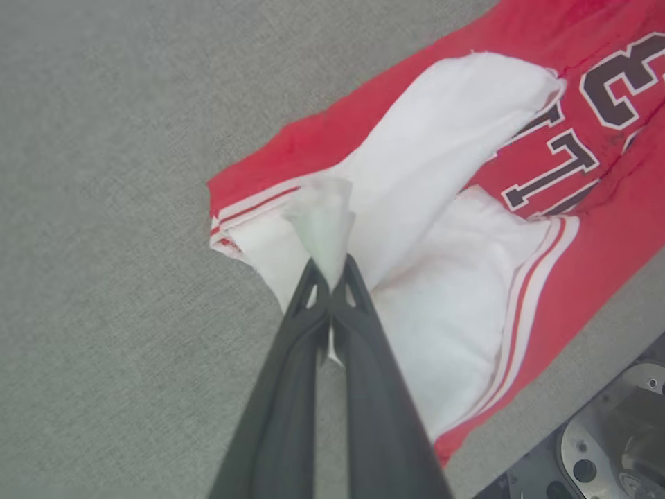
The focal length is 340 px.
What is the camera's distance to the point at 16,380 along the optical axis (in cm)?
20.3

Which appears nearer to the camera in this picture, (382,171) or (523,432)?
(382,171)

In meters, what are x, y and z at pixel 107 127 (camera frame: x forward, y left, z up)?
(0.215, 0.143, 0.078)

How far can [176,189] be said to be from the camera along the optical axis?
207 mm

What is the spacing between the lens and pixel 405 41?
20.9 cm

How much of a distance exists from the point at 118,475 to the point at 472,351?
211 mm

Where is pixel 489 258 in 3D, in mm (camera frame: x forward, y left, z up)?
(183, -86, -5)

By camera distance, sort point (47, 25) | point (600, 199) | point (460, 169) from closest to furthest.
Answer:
point (460, 169)
point (600, 199)
point (47, 25)

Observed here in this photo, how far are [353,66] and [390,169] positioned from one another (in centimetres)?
8.2

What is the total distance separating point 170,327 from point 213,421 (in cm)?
5.8

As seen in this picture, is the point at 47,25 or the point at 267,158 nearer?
the point at 267,158

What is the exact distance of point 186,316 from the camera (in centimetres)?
20.0

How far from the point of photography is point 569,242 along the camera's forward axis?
0.185 metres

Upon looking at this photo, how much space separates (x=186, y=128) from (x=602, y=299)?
0.271 metres

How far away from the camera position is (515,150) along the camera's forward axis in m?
0.198

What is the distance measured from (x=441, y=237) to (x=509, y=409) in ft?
0.390

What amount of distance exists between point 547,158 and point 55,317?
1.018 feet

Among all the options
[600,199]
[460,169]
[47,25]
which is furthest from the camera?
[47,25]

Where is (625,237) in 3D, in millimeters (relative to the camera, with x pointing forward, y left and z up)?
(190, -174, 7)

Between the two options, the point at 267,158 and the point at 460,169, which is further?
the point at 267,158

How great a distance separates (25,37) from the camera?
0.771ft

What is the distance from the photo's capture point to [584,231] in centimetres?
18.7

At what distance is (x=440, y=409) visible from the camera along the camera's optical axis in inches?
6.90
